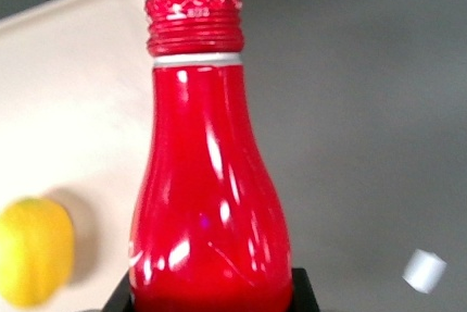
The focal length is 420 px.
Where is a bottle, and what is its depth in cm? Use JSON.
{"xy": [210, 252], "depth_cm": 11.0}
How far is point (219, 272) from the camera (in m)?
0.109
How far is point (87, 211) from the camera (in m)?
0.311
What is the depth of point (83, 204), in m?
0.310
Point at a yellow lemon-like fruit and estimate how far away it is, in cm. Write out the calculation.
Location: (32, 235)
Edges: (31, 198), (31, 306)
Span in pixels = 306 − 198 = 108 px
Real span ≈ 7.2 cm
Distance from the camera = focal length × real span ÷ span in pixels = 420 × 7.2 ÷ 108 = 28.0 cm
